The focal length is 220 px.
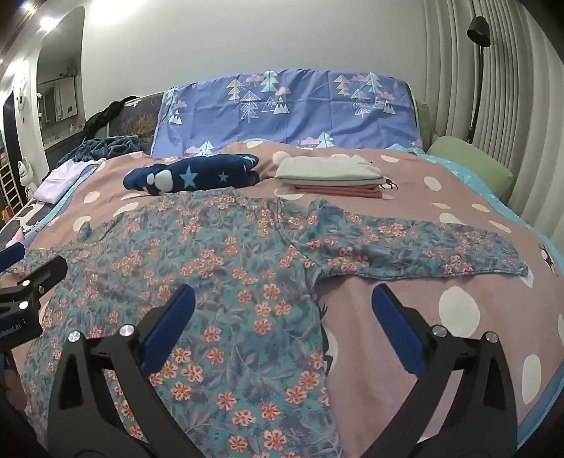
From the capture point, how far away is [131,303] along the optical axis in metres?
0.211

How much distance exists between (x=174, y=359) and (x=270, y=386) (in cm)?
9.7

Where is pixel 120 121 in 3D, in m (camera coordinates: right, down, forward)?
(-1.048, -0.667, 0.998)

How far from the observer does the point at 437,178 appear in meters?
0.602

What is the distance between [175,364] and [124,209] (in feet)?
1.390

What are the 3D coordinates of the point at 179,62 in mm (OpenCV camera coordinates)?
(-658, -1043, 991)

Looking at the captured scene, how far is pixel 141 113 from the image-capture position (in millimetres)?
1001

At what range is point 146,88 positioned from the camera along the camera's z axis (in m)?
1.047

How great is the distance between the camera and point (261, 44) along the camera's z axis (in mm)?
960

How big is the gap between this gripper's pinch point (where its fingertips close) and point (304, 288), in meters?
0.100

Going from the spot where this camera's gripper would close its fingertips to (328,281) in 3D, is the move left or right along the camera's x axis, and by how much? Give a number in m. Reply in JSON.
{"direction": "right", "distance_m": 0.053}

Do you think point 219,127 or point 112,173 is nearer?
point 112,173

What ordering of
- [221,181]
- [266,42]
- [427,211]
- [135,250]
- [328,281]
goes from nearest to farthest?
[328,281] < [135,250] < [427,211] < [221,181] < [266,42]

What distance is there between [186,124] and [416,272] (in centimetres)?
121.3

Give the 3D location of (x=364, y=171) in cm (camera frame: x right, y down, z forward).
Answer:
(17.5, -11.1, 42.3)

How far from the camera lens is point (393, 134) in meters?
0.951

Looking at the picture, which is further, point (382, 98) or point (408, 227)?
point (382, 98)

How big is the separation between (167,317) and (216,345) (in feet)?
0.430

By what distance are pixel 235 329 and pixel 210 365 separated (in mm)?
46

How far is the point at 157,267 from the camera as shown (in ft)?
0.894

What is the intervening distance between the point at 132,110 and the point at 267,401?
1540 mm

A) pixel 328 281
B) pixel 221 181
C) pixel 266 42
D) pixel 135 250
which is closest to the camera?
pixel 328 281

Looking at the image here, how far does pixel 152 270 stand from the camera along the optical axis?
10.50 inches

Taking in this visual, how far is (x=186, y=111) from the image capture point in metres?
1.011

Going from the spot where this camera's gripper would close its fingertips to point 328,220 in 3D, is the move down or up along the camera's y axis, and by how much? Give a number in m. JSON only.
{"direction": "up", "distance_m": 0.042}

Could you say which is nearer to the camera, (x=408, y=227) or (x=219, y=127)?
(x=408, y=227)

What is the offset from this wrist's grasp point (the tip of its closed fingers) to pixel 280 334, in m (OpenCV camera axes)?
(-0.002, 0.072, 0.062)
